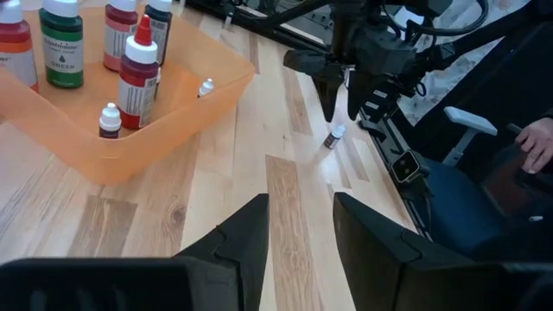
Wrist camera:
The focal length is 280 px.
range pixel <290, 136> to pixel <244, 136> (mm): 84
distance camera to pixel <244, 136> (mm): 394
camera proximity pixel <286, 76> vs pixel <222, 62>: pixel <222, 62>
